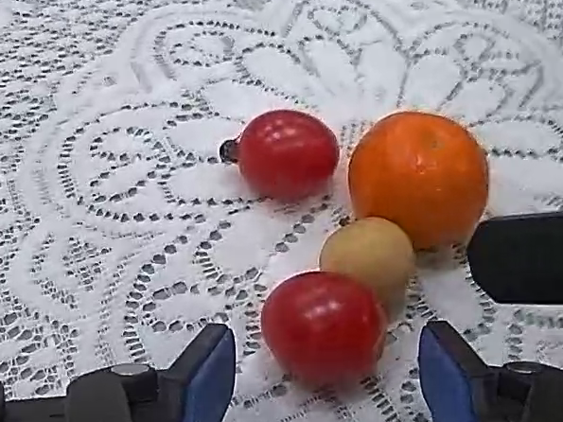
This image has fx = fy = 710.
In the wrist camera image, does the big orange at column 418, row 168 need to be moved right or left to be at the red cherry tomato at column 324, row 323?

left

is the red cherry tomato at column 324, row 323 too wide for a gripper opening of 10 millimetres? (yes/no)

Yes.

Tell me: right or left, which way does the tan fruit at column 371, row 250 have to move to be centred across the width of the photo?

left

To get to the red cherry tomato at column 324, row 323, what vertical direction in the photo does the tan fruit at column 371, row 250 need to move in?

down

